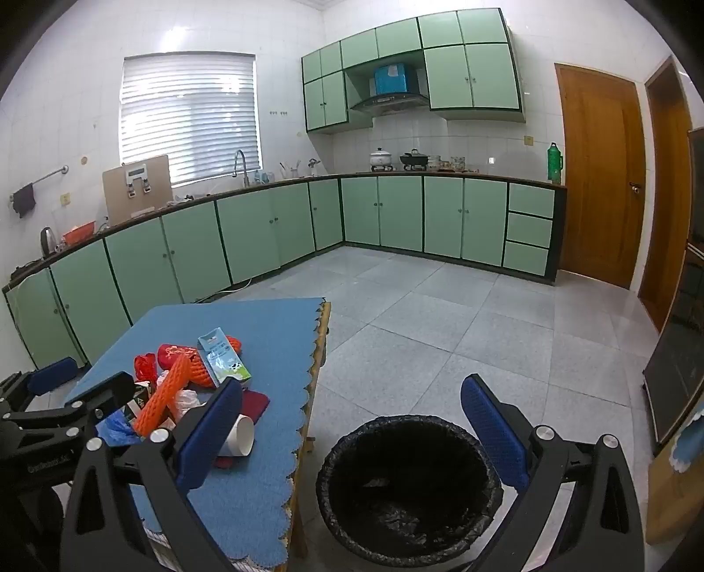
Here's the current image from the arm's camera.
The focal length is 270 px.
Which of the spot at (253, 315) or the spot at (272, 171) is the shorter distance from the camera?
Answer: spot at (253, 315)
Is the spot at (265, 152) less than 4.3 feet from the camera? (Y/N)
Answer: N
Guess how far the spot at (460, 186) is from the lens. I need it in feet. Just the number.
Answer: 6.2
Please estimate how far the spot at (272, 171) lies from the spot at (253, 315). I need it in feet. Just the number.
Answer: 8.1
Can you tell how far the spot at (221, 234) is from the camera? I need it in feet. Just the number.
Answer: 5.9
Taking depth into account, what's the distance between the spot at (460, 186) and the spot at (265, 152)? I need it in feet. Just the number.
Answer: 6.4
